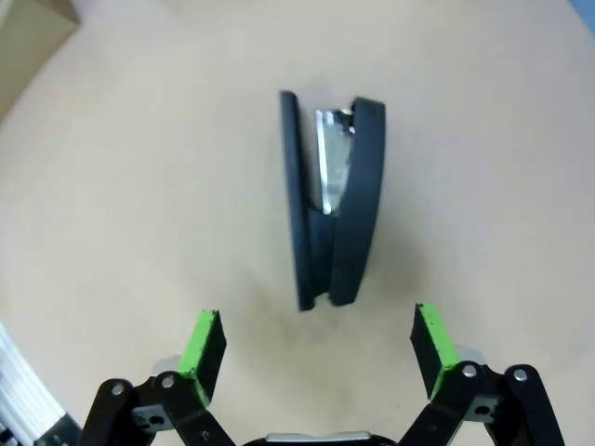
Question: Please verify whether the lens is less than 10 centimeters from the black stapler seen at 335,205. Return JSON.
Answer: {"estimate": false}

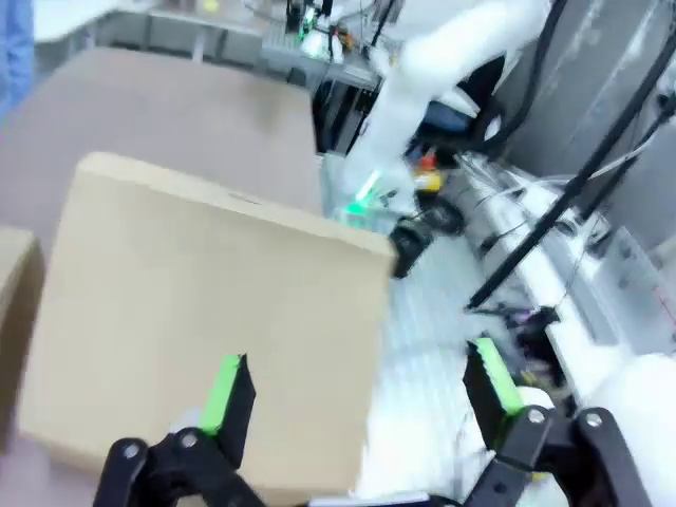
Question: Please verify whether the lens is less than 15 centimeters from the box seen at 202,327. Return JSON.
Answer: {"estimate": false}

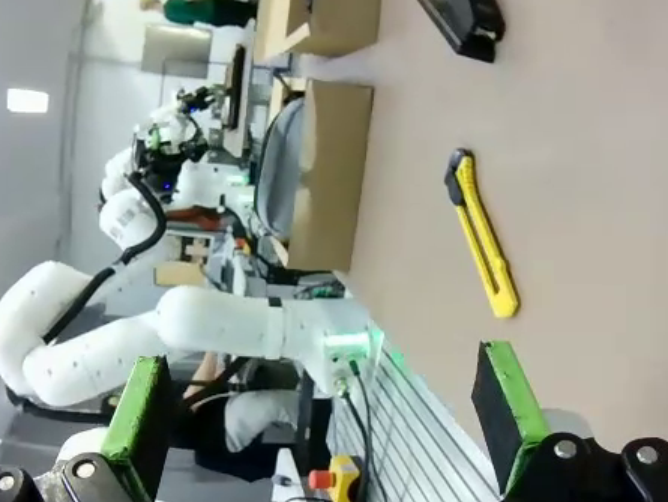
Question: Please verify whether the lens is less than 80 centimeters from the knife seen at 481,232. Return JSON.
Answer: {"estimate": true}

